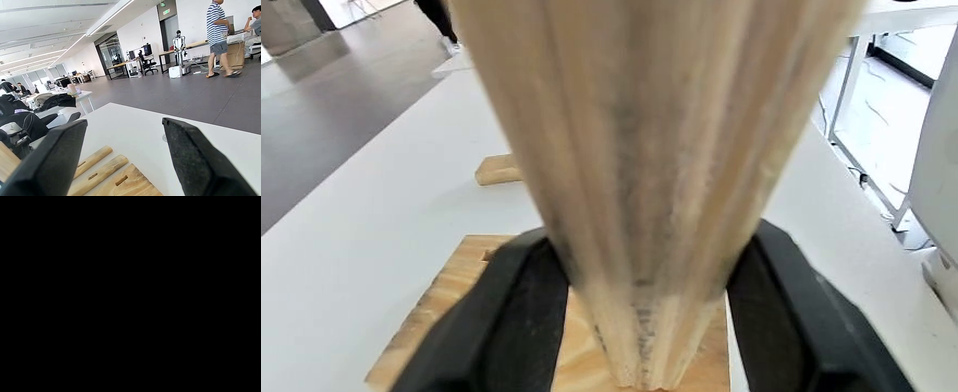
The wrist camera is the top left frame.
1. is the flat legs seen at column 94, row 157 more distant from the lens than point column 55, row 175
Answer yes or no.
Yes.
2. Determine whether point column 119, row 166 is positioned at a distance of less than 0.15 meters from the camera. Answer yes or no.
No.
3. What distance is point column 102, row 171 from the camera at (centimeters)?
About 32.6 centimeters.
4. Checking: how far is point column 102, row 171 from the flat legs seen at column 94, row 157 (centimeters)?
About 9.4 centimeters.
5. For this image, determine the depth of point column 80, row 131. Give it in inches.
About 3.4 inches.
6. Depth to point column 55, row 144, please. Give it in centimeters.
About 6.2 centimeters.
